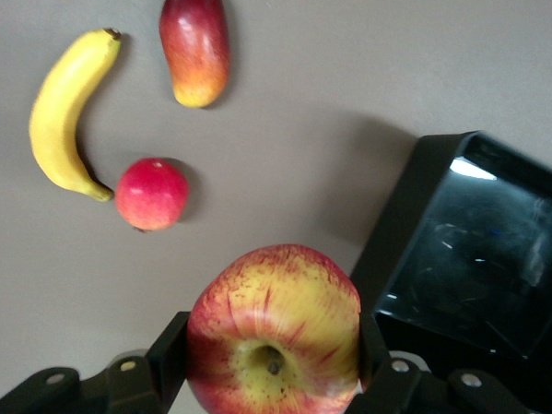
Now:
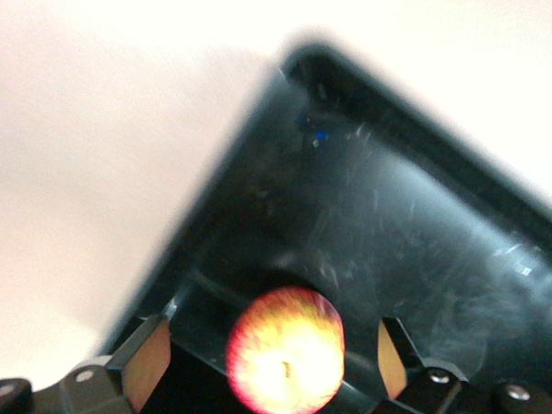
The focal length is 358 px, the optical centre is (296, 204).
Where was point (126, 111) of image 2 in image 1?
[306, 188]
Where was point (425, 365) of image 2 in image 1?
on the gripper
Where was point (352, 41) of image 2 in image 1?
[417, 124]
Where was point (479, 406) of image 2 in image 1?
on the gripper
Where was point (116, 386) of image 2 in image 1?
on the gripper
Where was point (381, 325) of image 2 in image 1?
on the gripper
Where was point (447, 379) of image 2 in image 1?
on the gripper
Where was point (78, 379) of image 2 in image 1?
on the gripper
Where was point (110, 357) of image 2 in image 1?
on the gripper
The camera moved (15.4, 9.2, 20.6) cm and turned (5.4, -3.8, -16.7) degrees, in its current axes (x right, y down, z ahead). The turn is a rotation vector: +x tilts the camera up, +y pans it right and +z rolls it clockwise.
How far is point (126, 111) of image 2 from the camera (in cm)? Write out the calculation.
Match in image 1: (306, 188)
Lens distortion: small
With the camera's turn undone = (306, 188) rotated by (-5.4, 3.8, 16.7) degrees = (329, 228)
Disparity in x = 329 - 126 = 203 px
Pixels from centre = 329 - 296 = 33 px
Depth = (focal length × move right - pixels from centre × move ahead) / disparity = (358 × 15.4 - 33 × 20.6) / 203 = (5513.2 - 679.8) / 203 = 4833.4 / 203 = 23.8 cm
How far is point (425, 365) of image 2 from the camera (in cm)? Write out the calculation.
Match in image 1: it moves with the camera, so can't triangulate
Depth ≈ 11.6 cm
